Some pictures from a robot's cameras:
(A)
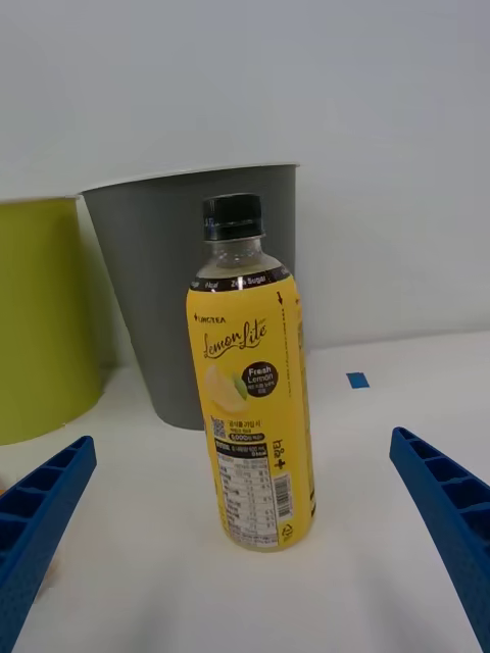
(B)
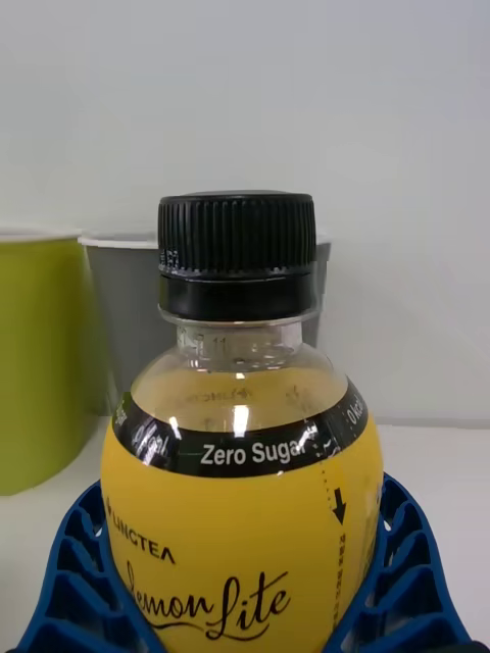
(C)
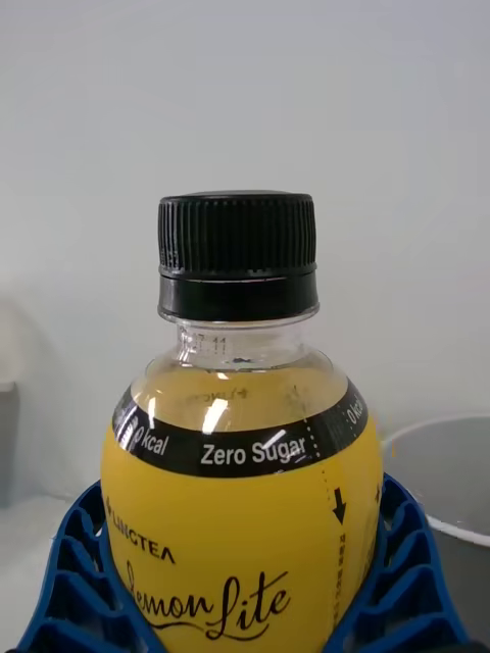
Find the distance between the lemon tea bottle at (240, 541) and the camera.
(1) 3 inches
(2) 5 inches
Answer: 1
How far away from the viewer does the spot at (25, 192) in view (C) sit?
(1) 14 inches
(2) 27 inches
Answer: 2
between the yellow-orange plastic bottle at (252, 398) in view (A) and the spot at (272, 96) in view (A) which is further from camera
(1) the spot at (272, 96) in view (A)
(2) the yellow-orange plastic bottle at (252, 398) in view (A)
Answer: 1
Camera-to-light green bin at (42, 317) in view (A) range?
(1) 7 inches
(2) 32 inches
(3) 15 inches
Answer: 3
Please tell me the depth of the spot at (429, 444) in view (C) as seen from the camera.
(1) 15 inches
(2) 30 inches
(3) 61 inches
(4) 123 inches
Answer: 1
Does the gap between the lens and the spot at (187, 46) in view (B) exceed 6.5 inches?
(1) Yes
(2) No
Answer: 1
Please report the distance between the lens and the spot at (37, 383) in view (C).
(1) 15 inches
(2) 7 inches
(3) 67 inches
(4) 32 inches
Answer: 4
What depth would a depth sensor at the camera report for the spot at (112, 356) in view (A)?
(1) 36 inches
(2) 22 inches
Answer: 2
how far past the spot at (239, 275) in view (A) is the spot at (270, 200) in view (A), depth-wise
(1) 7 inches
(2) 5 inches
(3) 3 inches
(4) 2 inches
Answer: 2
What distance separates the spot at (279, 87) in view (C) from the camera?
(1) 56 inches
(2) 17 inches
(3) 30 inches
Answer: 2
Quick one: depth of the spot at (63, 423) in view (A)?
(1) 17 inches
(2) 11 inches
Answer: 1
